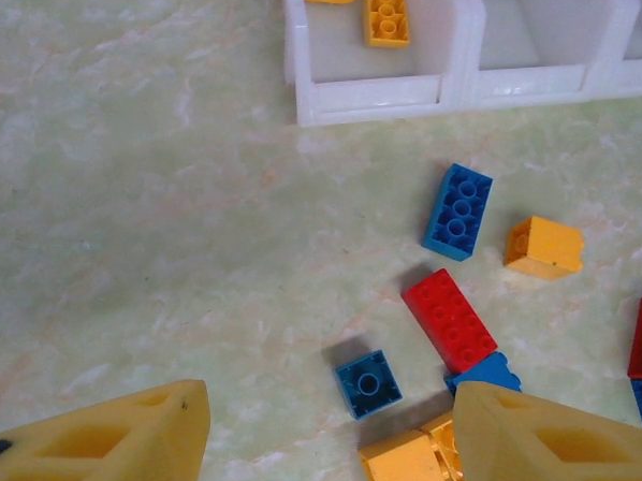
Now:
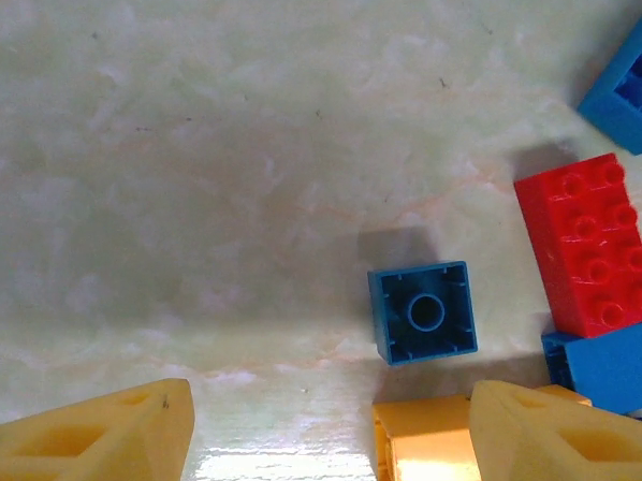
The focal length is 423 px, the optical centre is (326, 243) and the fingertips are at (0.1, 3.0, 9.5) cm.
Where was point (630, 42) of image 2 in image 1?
[436, 204]
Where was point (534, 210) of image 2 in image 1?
[415, 307]
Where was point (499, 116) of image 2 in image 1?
[381, 260]
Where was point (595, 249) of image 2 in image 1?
[449, 322]
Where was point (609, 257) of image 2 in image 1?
[457, 324]
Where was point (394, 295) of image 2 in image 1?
[350, 379]
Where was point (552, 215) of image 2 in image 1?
[421, 310]
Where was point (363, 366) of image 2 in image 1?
[345, 428]
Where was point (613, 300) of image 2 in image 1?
[468, 347]
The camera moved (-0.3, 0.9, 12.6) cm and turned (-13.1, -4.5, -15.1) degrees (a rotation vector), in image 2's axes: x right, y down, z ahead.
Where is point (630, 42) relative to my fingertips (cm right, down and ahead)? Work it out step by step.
In image 1: (436, 204)
Lens distortion: small
With the camera's turn undone = (436, 204) rotated by (13.1, 4.5, 15.1) degrees = (497, 139)
Disparity in x = 497 - 630 = -133 px
Pixels from centre = 497 - 326 = 171 px
Depth = (focal length * move right - pixels from centre * move ahead) / disparity = (423 * (-0.3) - 171 * 12.6) / (-133) = (-126.9 - 2154.6) / (-133) = -2281.5 / (-133) = 17.2 cm
Right of the camera: about 12.6 cm
Down from the camera: about -8.2 cm
From the fingertips = (right, down, depth) - fingertips = (12.6, -8.2, 17.2) - (0.1, 3.0, 9.5) = (12.5, -11.2, 7.7) cm
Between the fingers? no
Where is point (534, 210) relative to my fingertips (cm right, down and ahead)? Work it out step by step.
In image 1: (415, 307)
Lens distortion: small
With the camera's turn undone = (415, 307) rotated by (13.1, 4.5, 15.1) degrees = (441, 237)
Disparity in x = 441 - 534 = -93 px
Pixels from centre = 441 - 326 = 115 px
Depth = (focal length * move right - pixels from centre * move ahead) / disparity = (423 * (-0.3) - 115 * 12.6) / (-93) = (-126.9 - 1449) / (-93) = -1575.9 / (-93) = 16.9 cm
Right of the camera = (x - centre x) * depth / focal length = (534 - 326) * 16.9 / 423 = 8.3 cm
Down from the camera = (y - centre y) * depth / focal length = (210 - 243) * 16.9 / 423 = -1.3 cm
From the fingertips = (right, down, depth) - fingertips = (8.3, -1.3, 16.9) - (0.1, 3.0, 9.5) = (8.2, -4.3, 7.4) cm
Between the fingers? no
